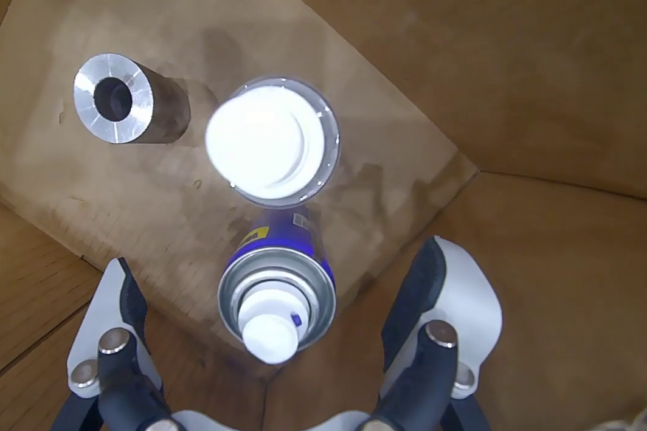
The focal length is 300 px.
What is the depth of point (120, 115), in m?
0.14
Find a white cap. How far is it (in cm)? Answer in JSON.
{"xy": [283, 138], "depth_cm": 9.2}
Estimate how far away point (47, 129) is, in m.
0.19
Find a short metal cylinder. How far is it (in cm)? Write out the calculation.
Location: (124, 103)
Edges: (74, 79), (183, 132)
Apparent size = sqrt((183 - 74)**2 + (132 - 79)**2) = 121 px
True size ~ 5.9 cm
Distance from the camera = focal length * true size / apparent size = 300 * 5.9 / 121 = 14.6 cm
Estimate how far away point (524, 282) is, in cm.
11.0
